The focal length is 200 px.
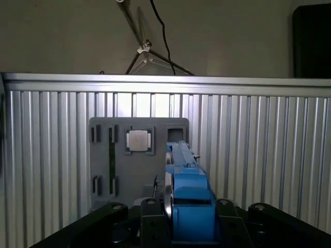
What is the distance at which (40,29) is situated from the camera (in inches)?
48.18

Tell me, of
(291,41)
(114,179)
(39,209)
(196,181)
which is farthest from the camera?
(291,41)

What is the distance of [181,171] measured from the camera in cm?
12.0

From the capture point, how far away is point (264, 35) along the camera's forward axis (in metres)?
1.208

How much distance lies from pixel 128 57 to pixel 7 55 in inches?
29.63

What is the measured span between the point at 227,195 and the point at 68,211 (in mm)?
349

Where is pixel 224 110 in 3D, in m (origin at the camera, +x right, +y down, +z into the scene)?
(0.122, -0.031, 0.424)

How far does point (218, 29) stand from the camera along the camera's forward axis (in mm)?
1207

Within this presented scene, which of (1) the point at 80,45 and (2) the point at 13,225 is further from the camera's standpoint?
(1) the point at 80,45

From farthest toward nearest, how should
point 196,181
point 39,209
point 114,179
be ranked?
point 39,209, point 114,179, point 196,181

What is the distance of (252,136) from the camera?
16.73 inches

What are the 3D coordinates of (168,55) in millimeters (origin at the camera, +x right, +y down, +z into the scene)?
(11, -412, 1195)

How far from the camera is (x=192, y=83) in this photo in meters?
0.421

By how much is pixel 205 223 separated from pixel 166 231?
2.7 cm

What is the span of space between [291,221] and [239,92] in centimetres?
36.4

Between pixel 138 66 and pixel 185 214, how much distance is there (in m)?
1.093

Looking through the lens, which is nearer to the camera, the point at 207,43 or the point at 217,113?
the point at 217,113

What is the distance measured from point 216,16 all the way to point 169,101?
102.8cm

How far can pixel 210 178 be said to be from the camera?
431mm

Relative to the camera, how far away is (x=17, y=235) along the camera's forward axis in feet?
1.461

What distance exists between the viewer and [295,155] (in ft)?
1.398

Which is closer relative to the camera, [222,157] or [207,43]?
[222,157]

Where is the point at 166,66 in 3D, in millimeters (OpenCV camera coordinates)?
(-1, -334, 1150)
